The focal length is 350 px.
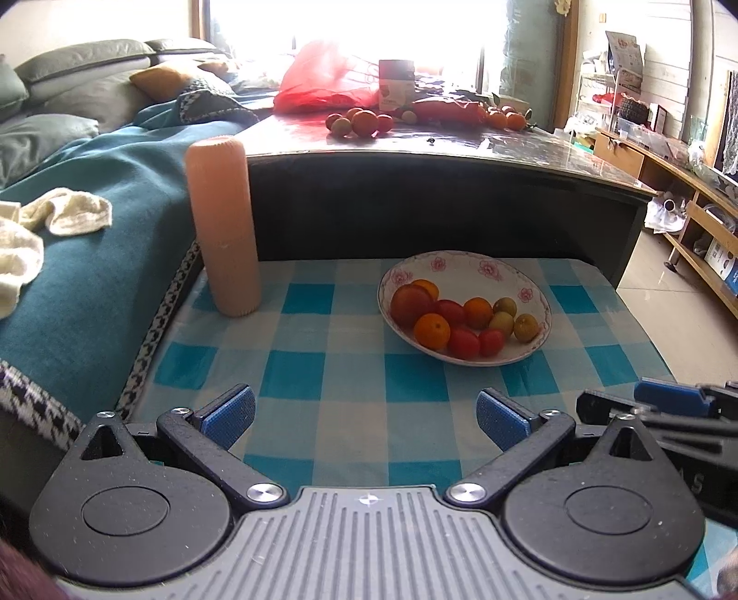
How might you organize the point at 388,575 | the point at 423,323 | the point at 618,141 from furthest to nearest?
the point at 618,141
the point at 423,323
the point at 388,575

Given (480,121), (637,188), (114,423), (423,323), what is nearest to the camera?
(114,423)

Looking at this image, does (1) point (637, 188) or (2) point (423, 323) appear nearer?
(2) point (423, 323)

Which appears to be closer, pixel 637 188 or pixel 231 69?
pixel 637 188

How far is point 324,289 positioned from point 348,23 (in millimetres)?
3057

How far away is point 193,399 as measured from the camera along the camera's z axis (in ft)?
0.915

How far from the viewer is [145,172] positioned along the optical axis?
312 millimetres

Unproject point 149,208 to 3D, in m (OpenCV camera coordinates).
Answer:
(-0.223, -0.105, 0.290)

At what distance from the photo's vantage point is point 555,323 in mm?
360

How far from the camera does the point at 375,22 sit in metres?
2.192

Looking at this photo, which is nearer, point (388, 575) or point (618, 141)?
point (388, 575)

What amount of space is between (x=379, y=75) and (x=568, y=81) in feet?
7.684

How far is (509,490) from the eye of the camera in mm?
62

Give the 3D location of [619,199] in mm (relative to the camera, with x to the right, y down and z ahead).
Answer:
(362, -162, 381)

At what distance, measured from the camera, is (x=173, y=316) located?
1.134 feet

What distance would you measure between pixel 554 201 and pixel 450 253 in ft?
0.544

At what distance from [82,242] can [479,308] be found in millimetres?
375

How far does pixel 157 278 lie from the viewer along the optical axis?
0.303 metres

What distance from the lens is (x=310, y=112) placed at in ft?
2.220

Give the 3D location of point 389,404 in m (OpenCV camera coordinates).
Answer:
(0.018, 0.079, 0.287)

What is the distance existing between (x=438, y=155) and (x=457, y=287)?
15.6 cm

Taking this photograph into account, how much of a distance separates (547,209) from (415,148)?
0.197m

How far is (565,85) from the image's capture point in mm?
1947
